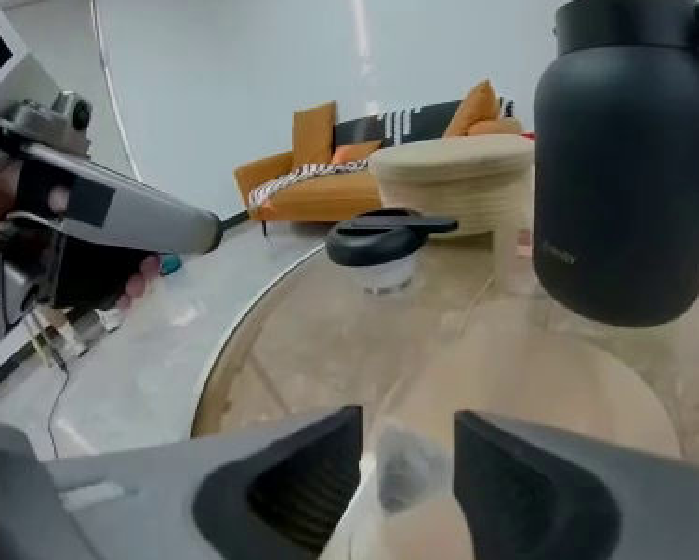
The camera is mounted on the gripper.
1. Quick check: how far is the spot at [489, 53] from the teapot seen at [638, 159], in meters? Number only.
1.61
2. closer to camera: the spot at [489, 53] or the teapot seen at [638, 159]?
teapot seen at [638, 159]
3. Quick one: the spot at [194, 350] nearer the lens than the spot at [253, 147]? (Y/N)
Y
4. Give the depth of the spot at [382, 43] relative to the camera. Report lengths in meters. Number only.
1.40
